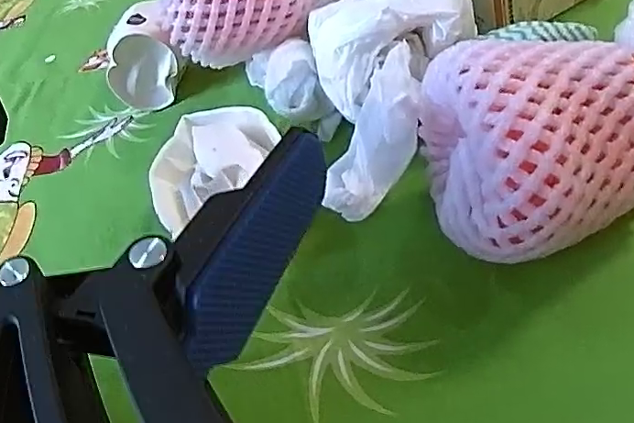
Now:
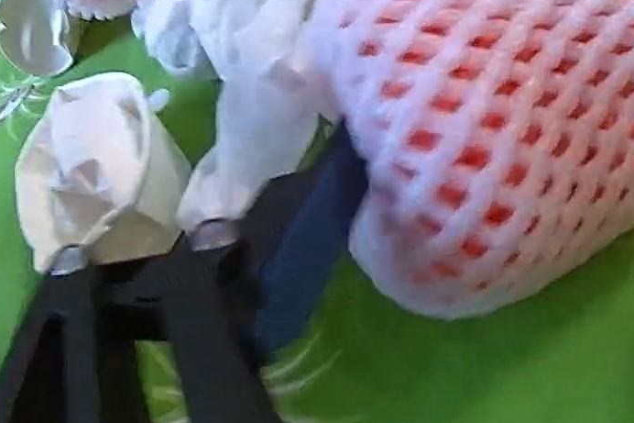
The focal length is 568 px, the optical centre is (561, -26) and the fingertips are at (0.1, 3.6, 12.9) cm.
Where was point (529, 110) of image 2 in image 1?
[566, 127]
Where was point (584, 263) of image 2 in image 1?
[593, 235]
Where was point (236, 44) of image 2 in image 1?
[364, 89]
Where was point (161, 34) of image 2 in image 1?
[281, 82]
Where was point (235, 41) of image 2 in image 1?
[360, 87]
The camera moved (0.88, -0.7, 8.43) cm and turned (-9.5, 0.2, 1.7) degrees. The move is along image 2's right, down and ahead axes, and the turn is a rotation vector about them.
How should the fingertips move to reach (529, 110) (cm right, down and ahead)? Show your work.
In image 1: (566, 127)
Lens distortion: small
Without the rotation = (566, 127) rotated by (9.5, -0.2, -1.7) degrees = (567, 29)
Shift in y = 29 - 110 = -81 px
Pixels from centre = 29 - (-26) = 55 px
Depth = (focal length * move down - pixels from centre * move ahead) / shift = (568 * (-0.7) - 55 * 8.43) / (-81) = (-397.6 - 463.65) / (-81) = -861.25 / (-81) = 10.6 cm
Right of the camera = (x - centre x) * depth / focal length = (529 - 561) * 10.6 / 568 = -0.6 cm
Down from the camera = (y - centre y) * depth / focal length = (110 - (-26)) * 10.6 / 568 = 2.5 cm
From the fingertips = (right, down, depth) - fingertips = (-0.6, 2.5, 10.6) - (0.1, 3.6, 12.9) = (-0.7, -1.1, -2.3) cm
Would closing now pinch that exact spot? maybe
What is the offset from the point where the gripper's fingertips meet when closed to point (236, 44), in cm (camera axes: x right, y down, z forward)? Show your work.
In image 1: (364, 89)
Lens distortion: too large to triangulate
Depth ~ 14.0 cm
Right of the camera ~ -9.2 cm
Down from the camera ~ 2.0 cm
From the fingertips = (right, down, depth) - fingertips = (-9.2, 2.0, 14.0) - (0.1, 3.6, 12.9) = (-9.3, -1.6, 1.1) cm
Would closing now pinch that exact spot? no
